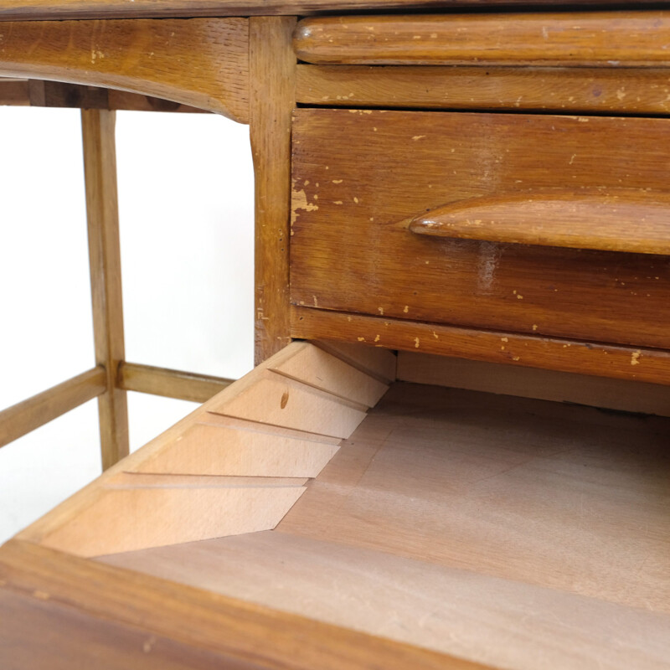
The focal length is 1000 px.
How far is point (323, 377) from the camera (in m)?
0.832
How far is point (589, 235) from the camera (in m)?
0.711
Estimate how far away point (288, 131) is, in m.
0.773
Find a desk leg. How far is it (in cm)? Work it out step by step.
Position in the image: (106, 275)
Endpoints: (96, 110), (114, 461)
Size in pixels = sqrt((114 - 96)^2 + (461 - 110)^2) = 351 px
Real size ≈ 50.0 cm
Distance from the camera = focal length * real size / size in pixels = 1000 * 50.0 / 351 = 142.5 cm
